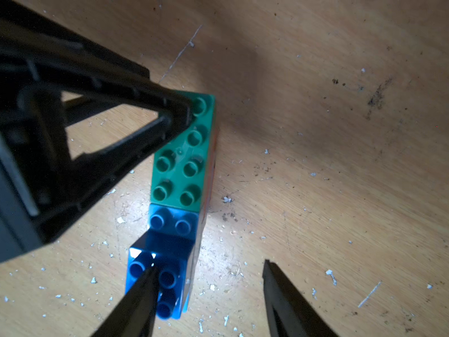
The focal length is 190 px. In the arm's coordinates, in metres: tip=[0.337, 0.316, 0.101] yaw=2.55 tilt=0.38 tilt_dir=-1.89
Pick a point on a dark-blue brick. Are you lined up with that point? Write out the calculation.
Dark-blue brick: pixel (173, 248)
Spot straight below the gripper: (216, 212)
Offset right in the picture ≈ -0.018 m
Offset up in the picture ≈ 0.011 m, after correcting for the viewing angle (in raw pixels, the point is below the landing spot)
Picture right, in the arm's axes = (cos(yaw), sin(yaw)) = (cos(2.55), sin(2.55)) = (-0.830, 0.558)
Picture up, in the arm's axes = (-sin(yaw), cos(yaw)) = (-0.558, -0.830)
Move = offset right · picture right + offset up · picture up = -0.018 · (-0.830, 0.558) + 0.011 · (-0.558, -0.830) = (0.009, -0.019) m
New position = tip + move = (0.337, 0.316) + (0.009, -0.019) = (0.346, 0.297) m
Distance to move = √(0.009² + (-0.019)²) = 0.021 m
Lined up (within 0.02 m)? 0.021 ≥ 0.02, so no
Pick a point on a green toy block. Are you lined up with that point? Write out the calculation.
Green toy block: pixel (181, 175)
Spot straight below the gripper: (216, 212)
Offset right in the picture ≈ -0.016 m
Offset up in the picture ≈ 0.046 m
Picture right, in the arm's axes = (cos(yaw), sin(yaw)) = (cos(2.55), sin(2.55)) = (-0.830, 0.558)
Picture up, in the arm's axes = (-sin(yaw), cos(yaw)) = (-0.558, -0.830)
Move = offset right · picture right + offset up · picture up = -0.016 · (-0.830, 0.558) + 0.046 · (-0.558, -0.830) = (-0.012, -0.047) m
New position = tip + move = (0.337, 0.316) + (-0.012, -0.047) = (0.325, 0.269) m
Distance to move = √((-0.012)² + (-0.047)²) = 0.049 m
Lined up (within 0.02 m)? 0.049 ≥ 0.02, so no
